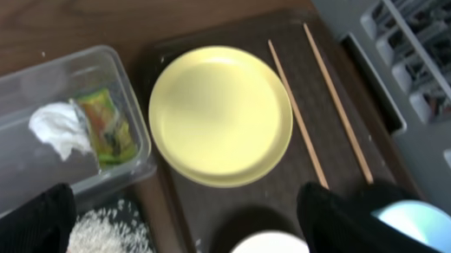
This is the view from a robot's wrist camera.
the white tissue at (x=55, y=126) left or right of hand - left
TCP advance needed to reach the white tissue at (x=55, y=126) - 0.211m
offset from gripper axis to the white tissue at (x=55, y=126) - 0.151m left; 0.105m down
